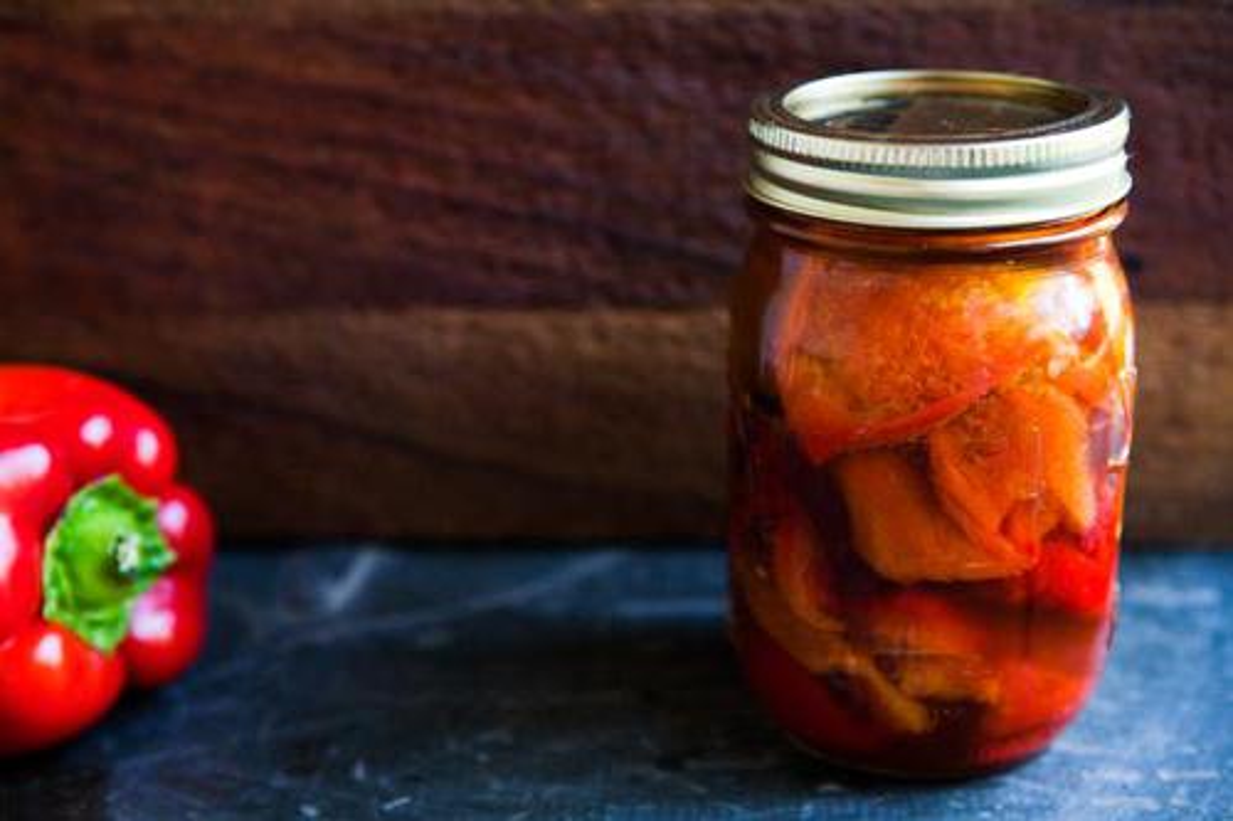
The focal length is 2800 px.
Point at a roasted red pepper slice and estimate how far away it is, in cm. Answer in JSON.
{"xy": [911, 348], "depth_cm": 52.8}
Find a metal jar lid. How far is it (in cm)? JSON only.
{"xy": [940, 151], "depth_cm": 51.1}
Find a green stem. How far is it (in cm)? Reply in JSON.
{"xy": [102, 560], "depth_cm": 58.9}
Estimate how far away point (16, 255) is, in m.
0.644
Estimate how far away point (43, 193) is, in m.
0.637
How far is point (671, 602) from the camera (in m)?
0.643
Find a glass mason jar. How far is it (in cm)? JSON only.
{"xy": [928, 412], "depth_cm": 52.9}
